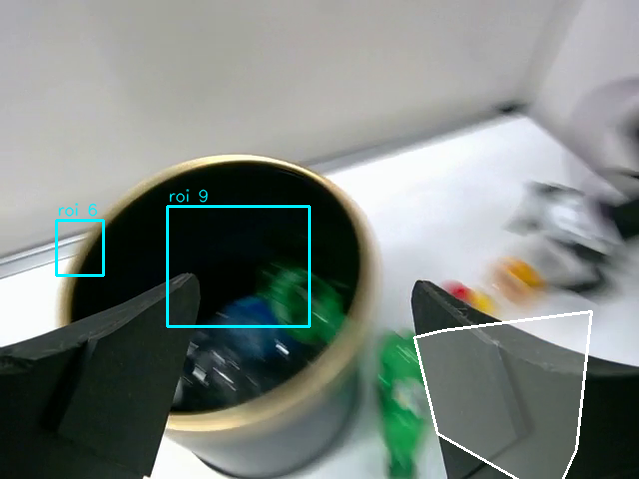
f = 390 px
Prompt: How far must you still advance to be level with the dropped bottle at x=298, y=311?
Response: About 11.0 cm, forward only.

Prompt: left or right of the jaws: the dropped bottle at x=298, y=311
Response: My answer: left.

